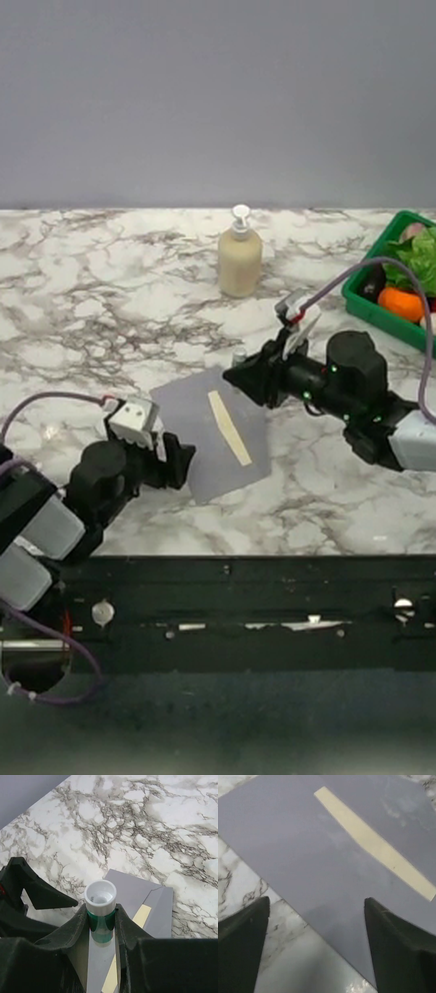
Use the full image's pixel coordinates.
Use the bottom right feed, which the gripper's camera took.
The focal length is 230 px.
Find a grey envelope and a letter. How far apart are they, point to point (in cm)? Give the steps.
Grey envelope: at (313, 854), depth ≈ 19.0 cm
Letter: at (374, 843), depth ≈ 21.2 cm
Gap in the image plane ≈ 5.7 cm
Depth gap = 21.2 − 19.0 = 2.2 cm
Distance = √(gap in the image plane² + depth gap²) = √(5.7² + 2.2²) = 6.1 cm
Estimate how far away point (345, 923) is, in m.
0.176
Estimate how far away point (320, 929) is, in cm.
16.9
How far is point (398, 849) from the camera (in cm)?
21.8
